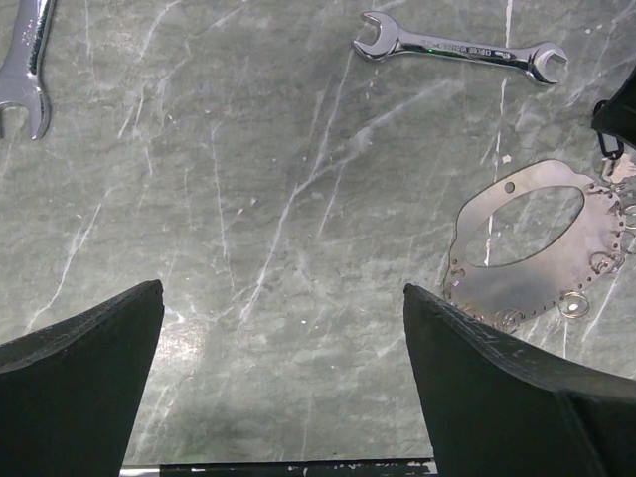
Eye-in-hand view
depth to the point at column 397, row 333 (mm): 350
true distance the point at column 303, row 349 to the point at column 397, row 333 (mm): 77
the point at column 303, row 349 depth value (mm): 338
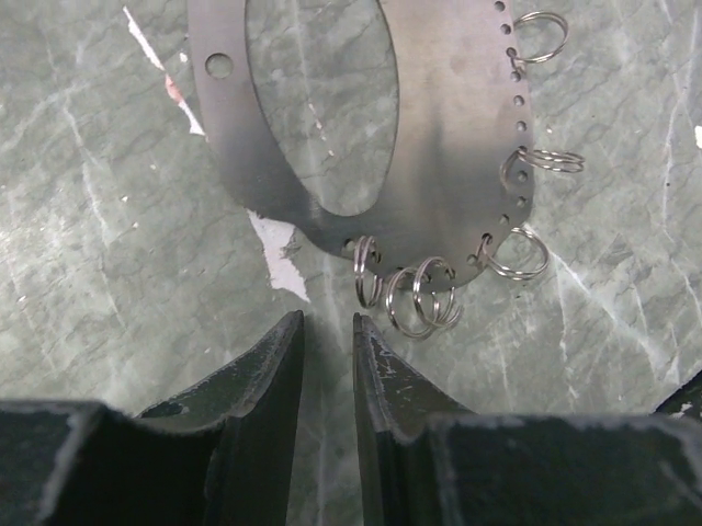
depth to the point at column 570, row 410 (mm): 167
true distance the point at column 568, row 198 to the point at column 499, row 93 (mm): 47
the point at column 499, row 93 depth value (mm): 178
